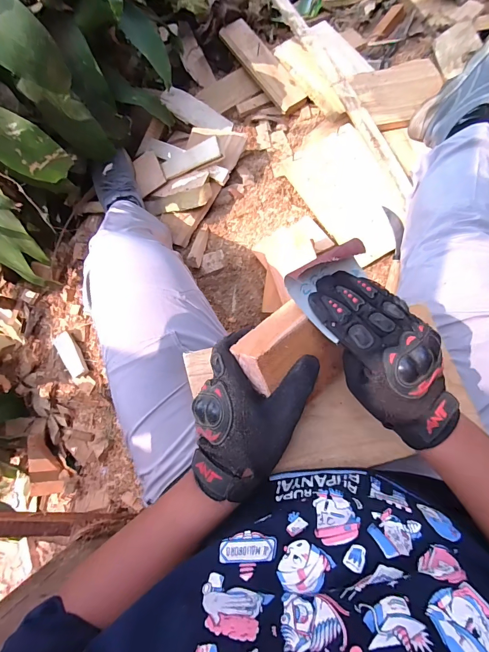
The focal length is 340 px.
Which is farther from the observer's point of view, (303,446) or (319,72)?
(319,72)

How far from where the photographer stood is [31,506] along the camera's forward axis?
985 millimetres

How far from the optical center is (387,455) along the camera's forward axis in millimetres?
402

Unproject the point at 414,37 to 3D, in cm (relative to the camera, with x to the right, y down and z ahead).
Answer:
(50.1, -84.8, 100.3)

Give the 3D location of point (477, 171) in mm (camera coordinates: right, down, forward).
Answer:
(450, -297, 658)

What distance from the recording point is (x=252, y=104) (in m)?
1.019

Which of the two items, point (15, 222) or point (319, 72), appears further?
point (319, 72)

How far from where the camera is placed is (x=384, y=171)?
769 millimetres

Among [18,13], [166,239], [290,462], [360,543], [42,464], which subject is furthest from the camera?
[42,464]

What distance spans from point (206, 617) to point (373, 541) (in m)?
0.142

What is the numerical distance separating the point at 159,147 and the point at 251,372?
0.797 metres

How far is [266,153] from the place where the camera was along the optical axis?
3.002 feet

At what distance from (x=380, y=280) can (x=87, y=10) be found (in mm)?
829

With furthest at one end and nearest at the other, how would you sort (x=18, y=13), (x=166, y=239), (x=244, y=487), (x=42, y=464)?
(x=42, y=464)
(x=166, y=239)
(x=18, y=13)
(x=244, y=487)

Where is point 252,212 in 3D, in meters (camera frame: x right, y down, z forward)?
(0.019, -0.288, 0.866)

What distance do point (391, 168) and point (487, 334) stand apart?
46.9 cm

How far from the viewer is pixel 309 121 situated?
96.4cm

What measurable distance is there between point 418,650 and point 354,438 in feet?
0.713

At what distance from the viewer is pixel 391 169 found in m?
0.767

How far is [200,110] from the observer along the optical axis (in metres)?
1.004

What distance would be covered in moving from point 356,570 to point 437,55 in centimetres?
121.2

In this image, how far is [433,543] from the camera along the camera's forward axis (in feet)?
0.957

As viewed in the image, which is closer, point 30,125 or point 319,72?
point 30,125
